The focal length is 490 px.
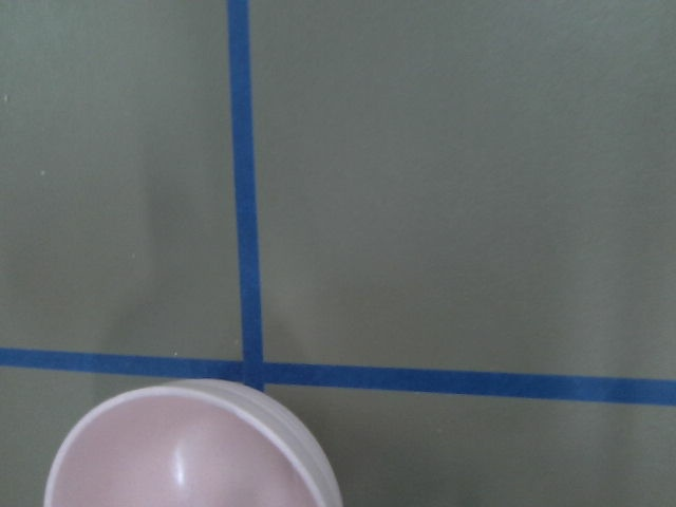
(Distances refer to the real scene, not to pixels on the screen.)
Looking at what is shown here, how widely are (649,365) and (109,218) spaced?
0.253m

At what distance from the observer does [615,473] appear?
20.0 cm

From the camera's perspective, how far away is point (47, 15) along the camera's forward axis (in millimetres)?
246

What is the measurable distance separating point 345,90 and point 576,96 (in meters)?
0.093

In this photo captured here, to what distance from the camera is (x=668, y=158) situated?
186 mm

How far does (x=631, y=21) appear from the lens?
18.5 centimetres

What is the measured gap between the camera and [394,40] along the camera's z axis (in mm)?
206

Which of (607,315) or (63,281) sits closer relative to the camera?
(607,315)

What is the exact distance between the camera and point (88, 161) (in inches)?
9.68

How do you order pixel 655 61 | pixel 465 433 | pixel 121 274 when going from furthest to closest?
pixel 121 274
pixel 465 433
pixel 655 61

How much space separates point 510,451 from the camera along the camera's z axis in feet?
0.688

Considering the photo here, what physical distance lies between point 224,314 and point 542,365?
0.474 ft

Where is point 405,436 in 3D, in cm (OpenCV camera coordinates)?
(3.0, 8.2, 21.7)

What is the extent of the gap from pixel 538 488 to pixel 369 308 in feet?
0.344

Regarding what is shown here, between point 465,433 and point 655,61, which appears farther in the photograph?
point 465,433

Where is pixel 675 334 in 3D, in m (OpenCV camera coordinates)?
(0.132, 0.032, 0.191)

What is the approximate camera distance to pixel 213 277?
23.3 centimetres

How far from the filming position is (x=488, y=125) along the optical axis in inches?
7.88

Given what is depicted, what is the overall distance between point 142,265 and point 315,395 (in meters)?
0.107

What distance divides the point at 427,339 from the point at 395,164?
77 mm

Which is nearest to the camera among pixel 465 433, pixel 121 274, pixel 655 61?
pixel 655 61

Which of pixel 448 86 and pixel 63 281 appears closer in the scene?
pixel 448 86

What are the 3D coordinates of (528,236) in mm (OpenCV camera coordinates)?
(78, -6, 200)
